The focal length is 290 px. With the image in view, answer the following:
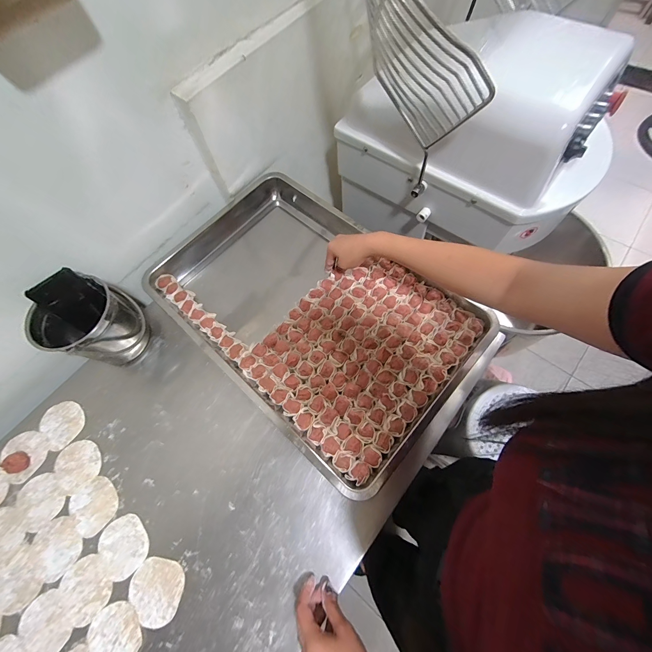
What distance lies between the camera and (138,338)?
1.891 ft

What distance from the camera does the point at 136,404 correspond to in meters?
0.54

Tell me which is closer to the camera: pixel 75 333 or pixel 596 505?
pixel 596 505

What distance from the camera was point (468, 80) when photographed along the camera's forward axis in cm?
42.1

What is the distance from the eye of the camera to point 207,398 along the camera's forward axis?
53.5 cm

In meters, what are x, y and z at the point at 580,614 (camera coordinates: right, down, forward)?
(0.124, 0.140, 0.143)

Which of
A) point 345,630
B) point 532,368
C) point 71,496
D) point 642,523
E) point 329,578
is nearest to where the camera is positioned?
point 642,523

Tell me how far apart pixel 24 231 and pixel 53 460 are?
383 mm

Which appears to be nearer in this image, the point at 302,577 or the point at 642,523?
the point at 642,523

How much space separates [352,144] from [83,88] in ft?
1.60

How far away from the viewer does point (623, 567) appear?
0.466ft

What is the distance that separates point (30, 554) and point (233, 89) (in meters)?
0.84

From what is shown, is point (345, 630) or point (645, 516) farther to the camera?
point (345, 630)

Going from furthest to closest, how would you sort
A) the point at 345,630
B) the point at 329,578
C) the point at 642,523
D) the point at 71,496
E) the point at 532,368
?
1. the point at 532,368
2. the point at 71,496
3. the point at 329,578
4. the point at 345,630
5. the point at 642,523

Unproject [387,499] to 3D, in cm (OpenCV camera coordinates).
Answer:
(9.9, 28.0, 47.4)

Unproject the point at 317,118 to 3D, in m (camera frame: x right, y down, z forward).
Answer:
(-0.021, -0.506, 0.719)

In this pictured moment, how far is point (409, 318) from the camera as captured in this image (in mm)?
529

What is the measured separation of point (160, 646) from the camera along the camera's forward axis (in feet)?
1.35

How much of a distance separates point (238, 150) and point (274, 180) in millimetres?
93

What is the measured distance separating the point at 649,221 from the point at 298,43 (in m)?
1.71

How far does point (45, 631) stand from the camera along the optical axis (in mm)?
420

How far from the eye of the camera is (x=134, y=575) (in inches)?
17.42

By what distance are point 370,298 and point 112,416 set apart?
20.36 inches
